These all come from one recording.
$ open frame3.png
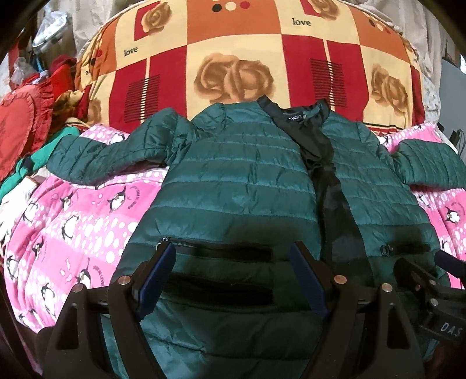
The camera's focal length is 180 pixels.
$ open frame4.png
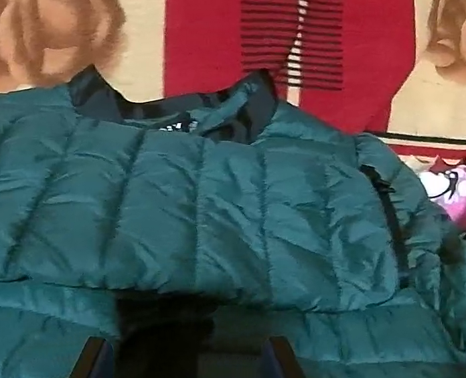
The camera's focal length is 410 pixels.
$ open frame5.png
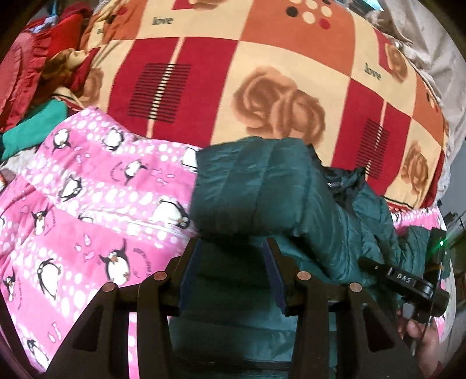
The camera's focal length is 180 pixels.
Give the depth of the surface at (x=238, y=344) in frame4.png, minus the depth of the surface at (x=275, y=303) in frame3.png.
8.6 centimeters.
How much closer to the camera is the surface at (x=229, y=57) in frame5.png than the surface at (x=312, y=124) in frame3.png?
6.7 centimeters.
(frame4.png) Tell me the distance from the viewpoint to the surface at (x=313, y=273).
25.4 centimeters.
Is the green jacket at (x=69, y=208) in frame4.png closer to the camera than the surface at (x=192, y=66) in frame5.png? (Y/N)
Y.
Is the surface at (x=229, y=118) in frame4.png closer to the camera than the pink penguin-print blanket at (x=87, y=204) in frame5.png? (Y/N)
N.
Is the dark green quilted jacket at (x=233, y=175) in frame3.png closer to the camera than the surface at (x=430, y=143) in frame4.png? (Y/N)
Y.
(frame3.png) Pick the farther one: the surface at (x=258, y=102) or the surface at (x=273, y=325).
The surface at (x=258, y=102).
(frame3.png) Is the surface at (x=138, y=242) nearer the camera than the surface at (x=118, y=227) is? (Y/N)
Y.
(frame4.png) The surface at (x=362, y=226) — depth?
27.9 centimeters.
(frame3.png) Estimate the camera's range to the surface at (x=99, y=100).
40.7 centimeters.
